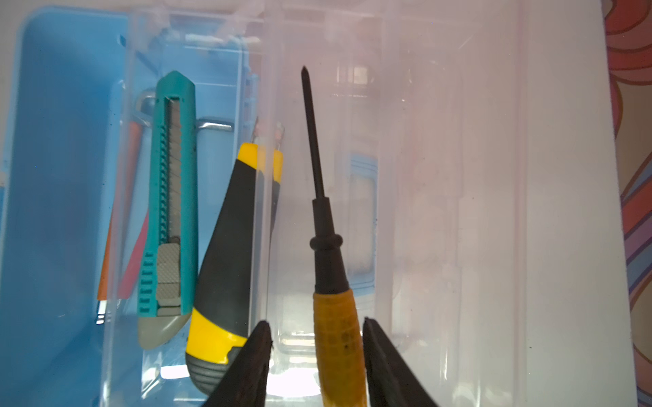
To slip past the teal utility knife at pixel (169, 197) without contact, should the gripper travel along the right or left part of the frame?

right

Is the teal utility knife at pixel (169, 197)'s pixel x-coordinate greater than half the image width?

no

